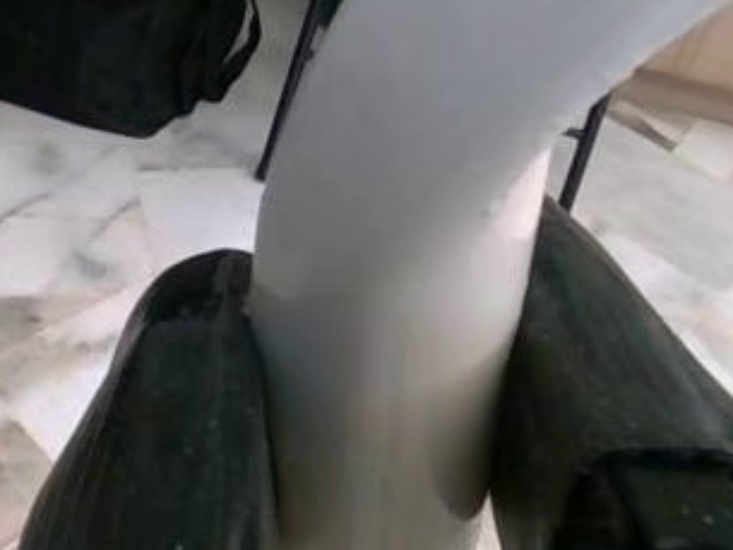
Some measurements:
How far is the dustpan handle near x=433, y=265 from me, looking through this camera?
2.5 in
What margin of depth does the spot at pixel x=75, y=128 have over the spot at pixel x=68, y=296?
9.8 in
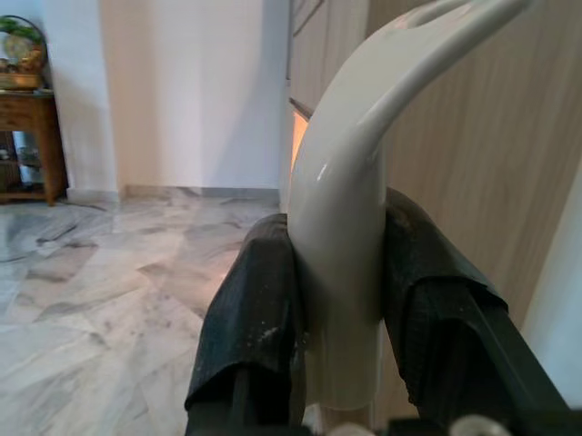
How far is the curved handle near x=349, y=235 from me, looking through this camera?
2.7 in
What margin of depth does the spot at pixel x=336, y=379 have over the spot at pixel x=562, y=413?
0.8 in
